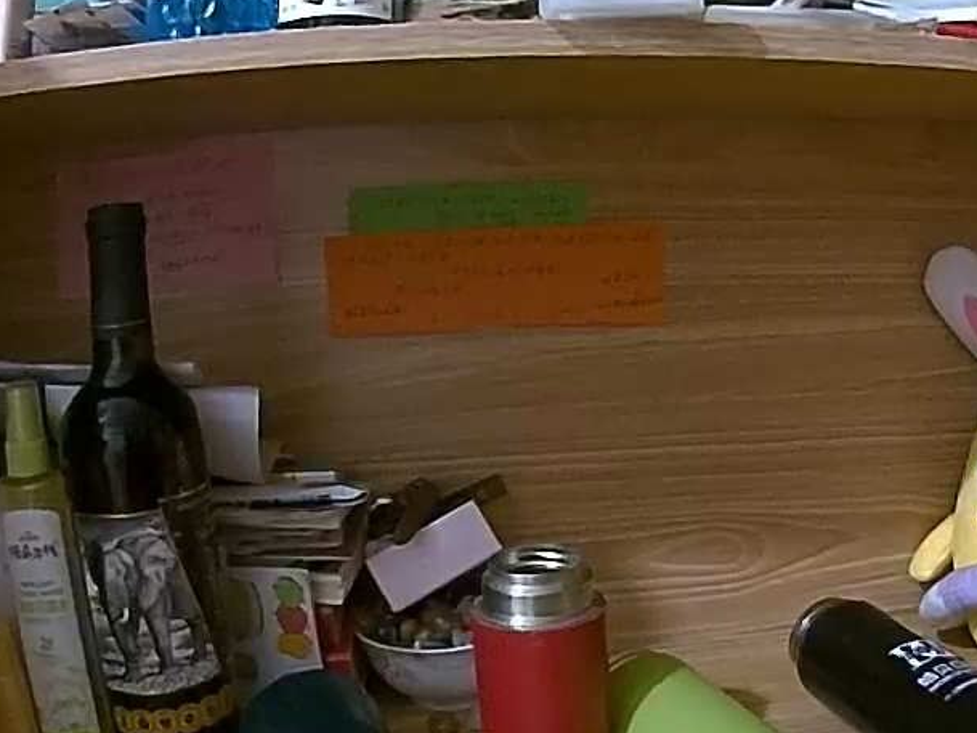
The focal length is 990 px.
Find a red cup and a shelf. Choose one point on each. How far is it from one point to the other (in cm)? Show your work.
Red cup: pixel (541, 696), depth: about 42.0 cm
Shelf: pixel (571, 71), depth: about 39.6 cm
Offset across the image: about 26.9 cm
Depth offset = 42.0 - 39.6 = 2.4 cm
Total distance = sqrt(offset across the image^2 + depth offset^2) = sqrt(26.9^2 + 2.4^2) = 27.0 cm
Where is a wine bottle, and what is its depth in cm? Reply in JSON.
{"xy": [141, 498], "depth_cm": 39.4}
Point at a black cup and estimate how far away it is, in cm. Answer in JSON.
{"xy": [936, 719], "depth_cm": 43.8}
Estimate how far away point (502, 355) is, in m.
0.60
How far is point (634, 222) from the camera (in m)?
0.59
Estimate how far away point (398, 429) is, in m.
0.60
